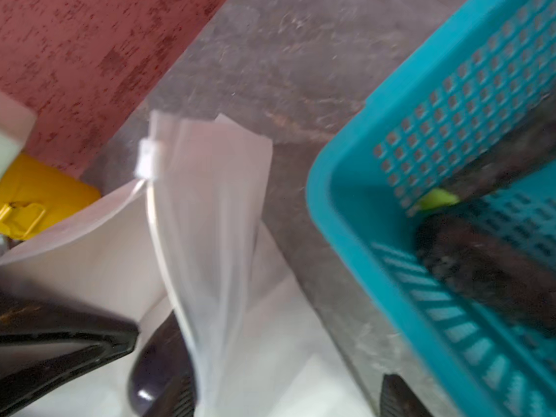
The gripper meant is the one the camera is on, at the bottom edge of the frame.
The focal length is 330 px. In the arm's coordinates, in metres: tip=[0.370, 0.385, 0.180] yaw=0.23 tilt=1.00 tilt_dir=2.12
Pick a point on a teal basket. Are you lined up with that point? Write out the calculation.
Teal basket: pixel (345, 225)
Spot straight below the gripper: (391, 391)
Gap right in the picture ≈ 0.007 m (measured in the arm's xy plane; from this camera angle, the point appears left of the landing spot)
Gap up in the picture ≈ 0.071 m
Picture right, in the arm's axes = (cos(yaw), sin(yaw)) = (cos(0.23), sin(0.23)) = (0.974, 0.228)
Picture up, in the arm's axes = (-sin(yaw), cos(yaw)) = (-0.228, 0.974)
Move = gap right × picture right + gap up × picture up = 0.007 × (0.974, 0.228) + 0.071 × (-0.228, 0.974) = (-0.009, 0.071) m
Goal = tip + move = (0.370, 0.385) + (-0.009, 0.071) = (0.361, 0.456) m
Distance to move = √((-0.009)² + 0.071²) = 0.072 m
Lined up (within 0.02 m)? 0.072 ≥ 0.02, so no
